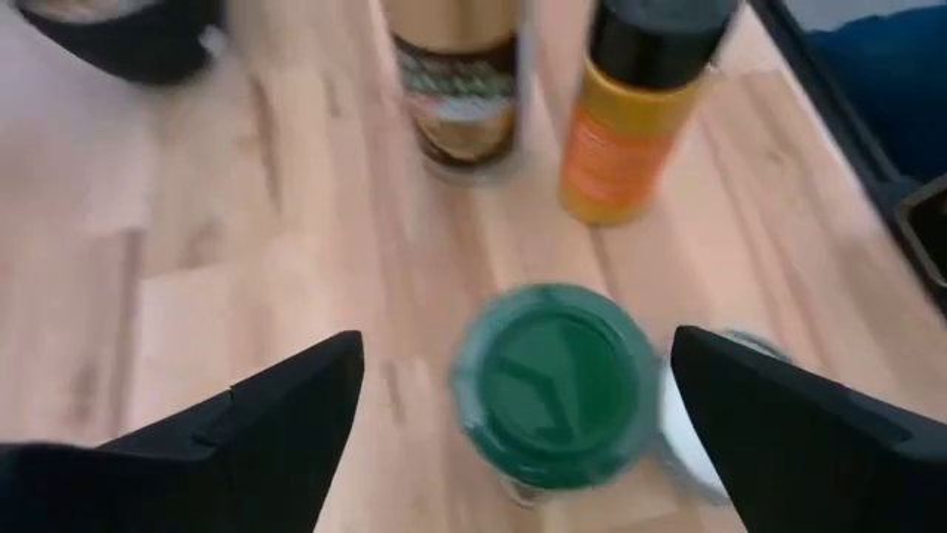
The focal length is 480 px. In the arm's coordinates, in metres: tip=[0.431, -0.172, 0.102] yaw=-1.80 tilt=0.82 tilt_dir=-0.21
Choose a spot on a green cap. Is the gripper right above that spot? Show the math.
Green cap: pixel (554, 379)
Where the gripper would land: (521, 355)
Gap right in the image ~ 0.006 m
Gap up in the image ~ -0.007 m
Image right, in the arm's axes = (cos(yaw), sin(yaw)) = (cos(-1.80), sin(-1.80)) = (-0.227, -0.974)
Image up, in the arm's axes = (-sin(yaw), cos(yaw)) = (0.974, -0.227)
Move = gap right * image right + gap up * image up = 0.006 * (-0.227, -0.974) + (-0.007) * (0.974, -0.227) = (-0.008, -0.004) m
Target = tip + move = (0.431, -0.172) + (-0.008, -0.004) = (0.423, -0.176) m
Length of the move = sqrt((-0.008)**2 + (-0.004)**2) = 0.009 m
Lined up (within 0.02 m)? 0.009 < 0.02, so yes
